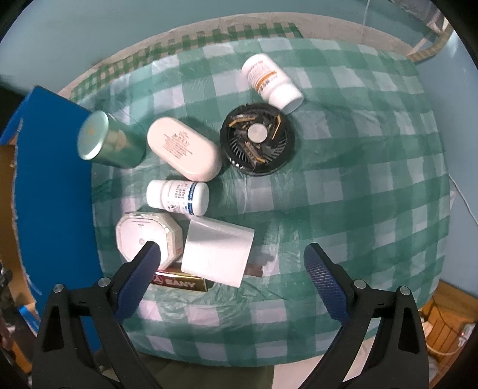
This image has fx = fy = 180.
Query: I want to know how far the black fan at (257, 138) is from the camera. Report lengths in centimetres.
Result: 13.1
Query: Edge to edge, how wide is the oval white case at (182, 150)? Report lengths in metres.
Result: 0.035
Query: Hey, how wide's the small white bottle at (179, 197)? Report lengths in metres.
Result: 0.026
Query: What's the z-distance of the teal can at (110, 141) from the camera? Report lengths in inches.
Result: 4.7
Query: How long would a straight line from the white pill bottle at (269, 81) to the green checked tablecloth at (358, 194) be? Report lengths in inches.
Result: 5.2
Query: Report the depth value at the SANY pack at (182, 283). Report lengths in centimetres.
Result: 15.2
